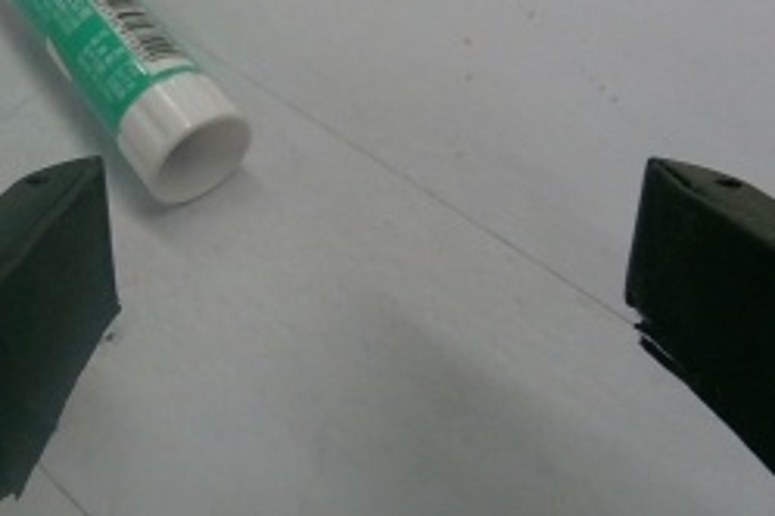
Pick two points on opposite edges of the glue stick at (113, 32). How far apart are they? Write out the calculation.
Real size ~ 2.3 cm
Edge pixels: (63, 70), (145, 9)
Size in pixels = sqrt((145 - 63)**2 + (70 - 9)**2) = 102 px
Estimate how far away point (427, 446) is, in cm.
12.5
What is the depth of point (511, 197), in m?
0.157
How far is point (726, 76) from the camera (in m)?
0.183
